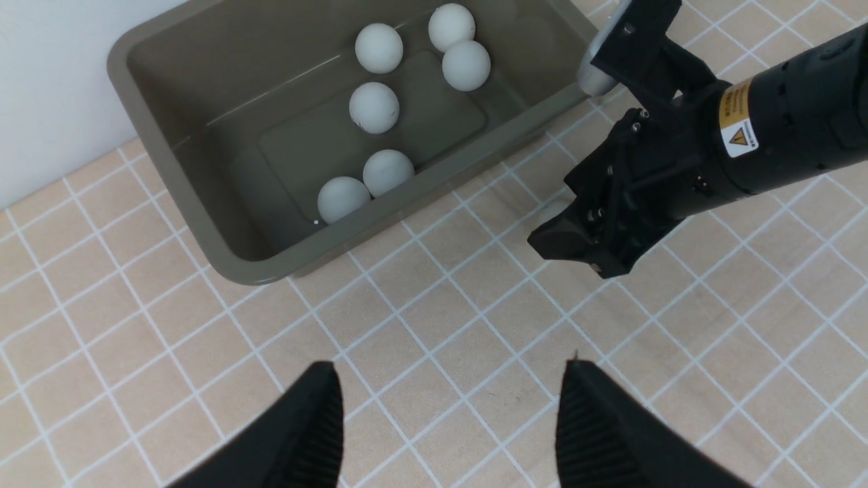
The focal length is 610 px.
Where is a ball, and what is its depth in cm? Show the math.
Location: (375, 109)
Edges: (356, 89), (393, 126)
Size in the image = sqrt((393 - 356)**2 + (126 - 89)**2) = 52 px
Actual size ~ 4.0 cm
Depth = focal length * actual size / size in the image = 610 * 4.0 / 52 = 46.9 cm
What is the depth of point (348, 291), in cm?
45.5
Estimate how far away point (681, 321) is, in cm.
44.1
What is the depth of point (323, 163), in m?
0.50
